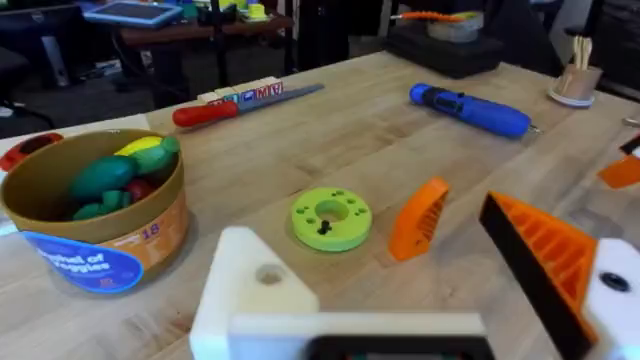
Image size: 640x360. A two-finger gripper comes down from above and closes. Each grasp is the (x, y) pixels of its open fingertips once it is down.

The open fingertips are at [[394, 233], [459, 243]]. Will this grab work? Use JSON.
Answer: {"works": false, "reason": "misses"}

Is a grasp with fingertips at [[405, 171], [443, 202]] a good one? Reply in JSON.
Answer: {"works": false, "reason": "finger_hits_object"}

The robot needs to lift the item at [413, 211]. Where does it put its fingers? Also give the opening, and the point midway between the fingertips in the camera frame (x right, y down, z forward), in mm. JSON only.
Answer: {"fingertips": [[399, 193], [438, 231]], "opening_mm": 59, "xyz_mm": [97, 27, 351]}

